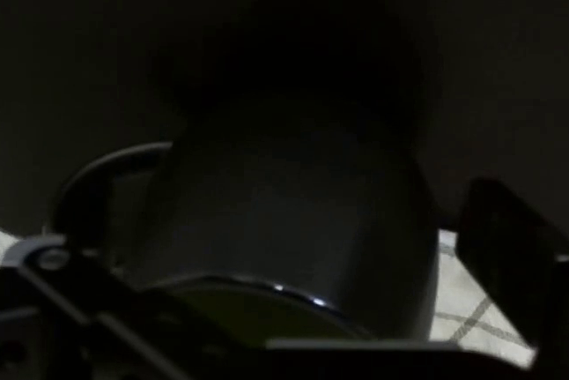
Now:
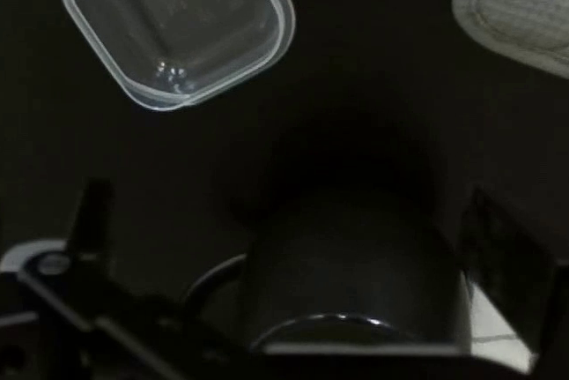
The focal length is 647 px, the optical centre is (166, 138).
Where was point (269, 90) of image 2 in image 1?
out of view
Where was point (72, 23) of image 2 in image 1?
out of view
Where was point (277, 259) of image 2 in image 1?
[211, 172]
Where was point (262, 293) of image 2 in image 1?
[180, 214]
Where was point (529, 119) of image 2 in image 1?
out of view
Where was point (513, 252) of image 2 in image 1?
on the gripper
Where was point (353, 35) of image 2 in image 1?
out of view
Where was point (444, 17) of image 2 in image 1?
out of view
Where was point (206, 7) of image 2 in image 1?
out of view
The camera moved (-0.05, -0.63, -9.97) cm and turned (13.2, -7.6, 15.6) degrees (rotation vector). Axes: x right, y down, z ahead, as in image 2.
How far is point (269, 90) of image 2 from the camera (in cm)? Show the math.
In image 1: out of view, so can't triangulate
Depth by eye ≈ 32.5 cm
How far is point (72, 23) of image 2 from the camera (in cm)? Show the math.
In image 1: out of view, so can't triangulate
Depth by eye ≈ 33.5 cm
